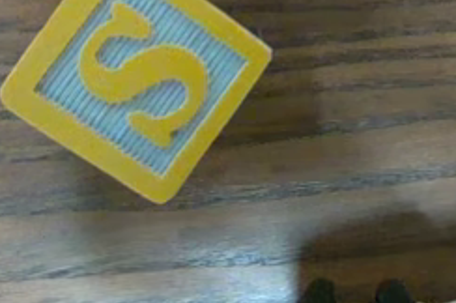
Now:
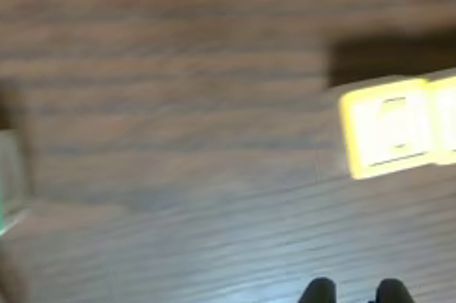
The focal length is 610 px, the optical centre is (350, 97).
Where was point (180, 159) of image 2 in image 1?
out of view
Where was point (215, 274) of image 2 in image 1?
out of view
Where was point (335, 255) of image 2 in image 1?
out of view
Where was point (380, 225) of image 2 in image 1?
out of view
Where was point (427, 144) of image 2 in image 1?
out of view
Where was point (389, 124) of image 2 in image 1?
out of view
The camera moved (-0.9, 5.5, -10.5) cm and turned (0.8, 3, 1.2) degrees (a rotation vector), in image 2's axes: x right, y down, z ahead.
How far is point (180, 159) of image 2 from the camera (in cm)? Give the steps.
Match in image 1: out of view, so can't triangulate
Depth ≈ 22.3 cm
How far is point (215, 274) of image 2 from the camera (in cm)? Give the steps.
Match in image 1: out of view, so can't triangulate
Depth ≈ 22.8 cm
